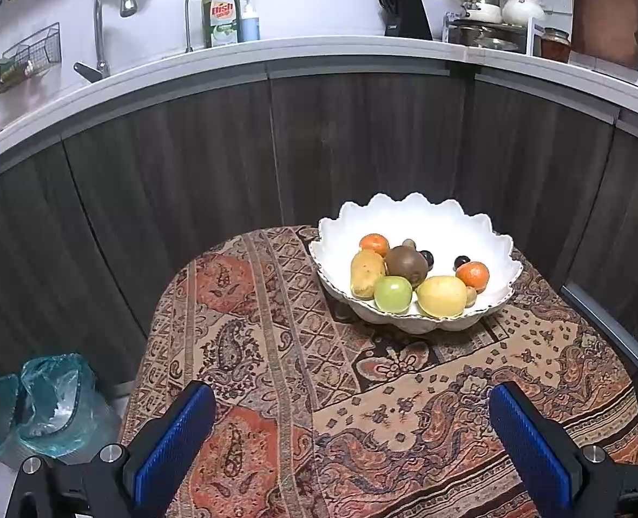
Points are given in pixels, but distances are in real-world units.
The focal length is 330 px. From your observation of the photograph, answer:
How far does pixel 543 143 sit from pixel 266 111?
51.4 cm

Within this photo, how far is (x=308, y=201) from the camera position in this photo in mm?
700

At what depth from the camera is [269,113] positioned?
57.1 cm

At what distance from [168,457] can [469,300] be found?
0.40 m

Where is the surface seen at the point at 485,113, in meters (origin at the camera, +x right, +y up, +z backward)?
(0.350, 0.327, -0.612)

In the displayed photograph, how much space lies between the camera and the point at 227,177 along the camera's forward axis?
61.1 cm

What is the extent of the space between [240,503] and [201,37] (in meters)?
1.12

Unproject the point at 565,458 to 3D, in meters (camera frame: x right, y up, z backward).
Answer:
(0.060, -0.048, -0.054)

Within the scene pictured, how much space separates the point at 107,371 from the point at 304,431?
29.00 inches

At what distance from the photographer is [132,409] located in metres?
0.33

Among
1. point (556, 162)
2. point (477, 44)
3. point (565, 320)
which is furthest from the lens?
point (477, 44)

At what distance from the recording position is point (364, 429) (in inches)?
11.39

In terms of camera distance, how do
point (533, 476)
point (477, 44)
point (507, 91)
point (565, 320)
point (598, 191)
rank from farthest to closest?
point (477, 44) → point (507, 91) → point (598, 191) → point (565, 320) → point (533, 476)

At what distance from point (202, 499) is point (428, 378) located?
0.874ft

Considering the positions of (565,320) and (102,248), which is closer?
(565,320)

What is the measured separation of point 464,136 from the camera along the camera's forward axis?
0.70 m

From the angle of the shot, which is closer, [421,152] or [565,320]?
[565,320]

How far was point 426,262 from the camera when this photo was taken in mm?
429

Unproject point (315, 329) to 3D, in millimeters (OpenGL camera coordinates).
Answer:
(-5, -87, -405)

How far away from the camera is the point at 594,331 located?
0.34 m

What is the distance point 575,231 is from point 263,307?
54.6 centimetres

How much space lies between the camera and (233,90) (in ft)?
1.72

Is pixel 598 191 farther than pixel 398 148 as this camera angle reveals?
No
